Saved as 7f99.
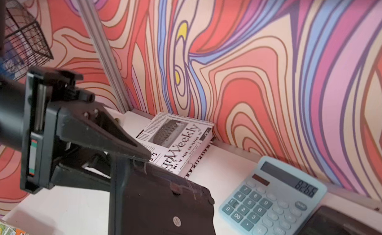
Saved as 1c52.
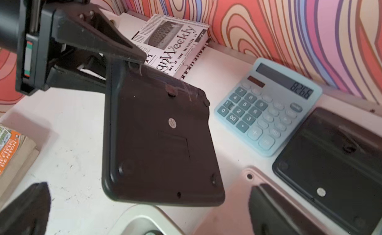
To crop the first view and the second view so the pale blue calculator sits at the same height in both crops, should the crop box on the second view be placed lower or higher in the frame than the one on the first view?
Higher
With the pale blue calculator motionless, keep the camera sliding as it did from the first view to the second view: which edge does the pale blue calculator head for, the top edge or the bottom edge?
The top edge
